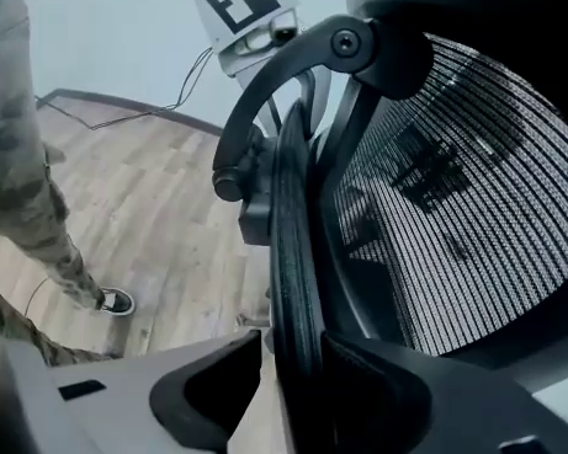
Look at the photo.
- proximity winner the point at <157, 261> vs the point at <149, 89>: the point at <157, 261>
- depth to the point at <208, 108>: 1.393 m
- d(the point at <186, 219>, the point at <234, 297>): 0.519 m
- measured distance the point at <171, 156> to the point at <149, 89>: 0.755 m
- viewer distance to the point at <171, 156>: 1.207 m
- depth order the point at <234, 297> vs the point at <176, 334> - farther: the point at <234, 297>
